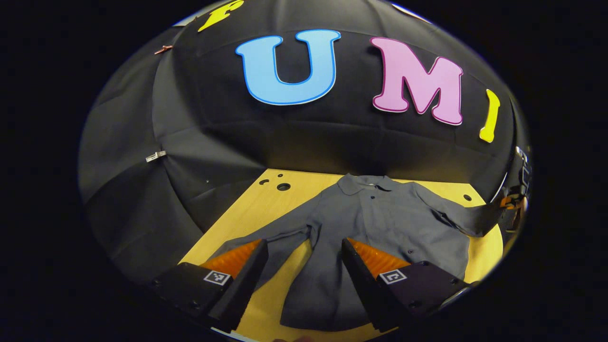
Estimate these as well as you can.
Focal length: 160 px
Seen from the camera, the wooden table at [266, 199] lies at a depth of 51.4 centimeters.
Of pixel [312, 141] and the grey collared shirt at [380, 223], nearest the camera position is the grey collared shirt at [380, 223].
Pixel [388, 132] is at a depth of 42.5 centimeters.
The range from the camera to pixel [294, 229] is 36.2 centimeters.
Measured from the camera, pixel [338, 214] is 41.7 centimeters away.
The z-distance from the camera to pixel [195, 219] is 60.8 centimeters.
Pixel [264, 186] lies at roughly 58.7 centimeters from the camera.
